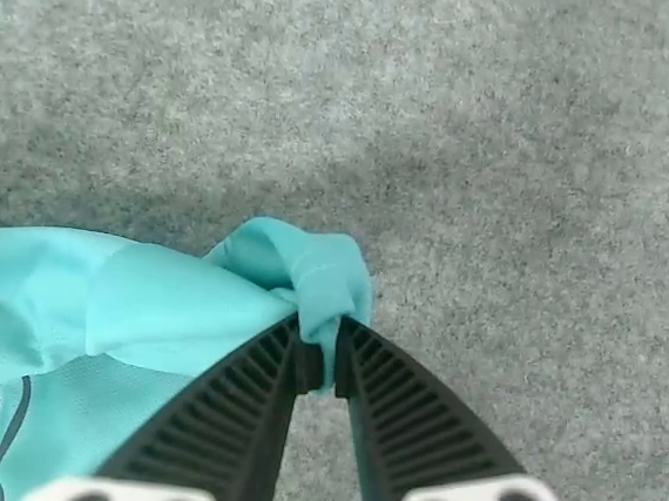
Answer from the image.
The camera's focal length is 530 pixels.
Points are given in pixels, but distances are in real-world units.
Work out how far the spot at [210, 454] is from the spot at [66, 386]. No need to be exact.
I get 0.14 m.
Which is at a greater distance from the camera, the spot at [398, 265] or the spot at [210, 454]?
The spot at [398, 265] is more distant.
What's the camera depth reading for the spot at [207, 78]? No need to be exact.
I'd say 0.21 m.
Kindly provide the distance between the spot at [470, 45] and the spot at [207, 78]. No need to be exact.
0.11 m or so.
